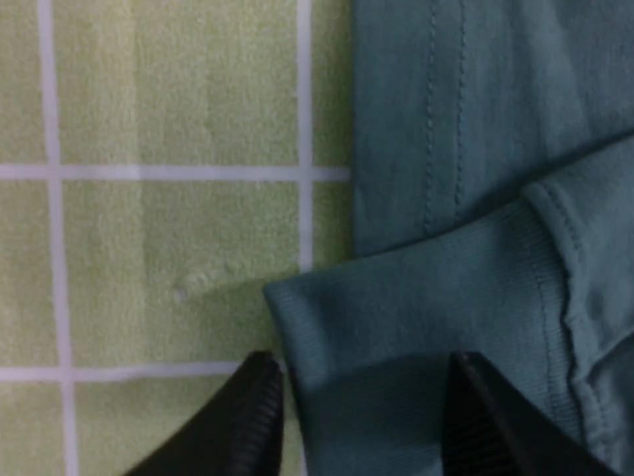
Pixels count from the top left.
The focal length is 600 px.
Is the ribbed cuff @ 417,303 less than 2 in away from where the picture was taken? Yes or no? no
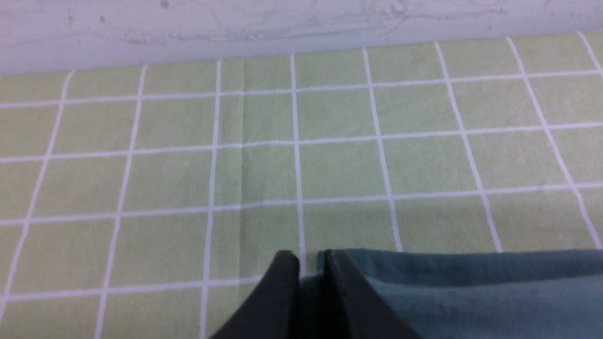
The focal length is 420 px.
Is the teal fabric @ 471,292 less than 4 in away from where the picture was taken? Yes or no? no
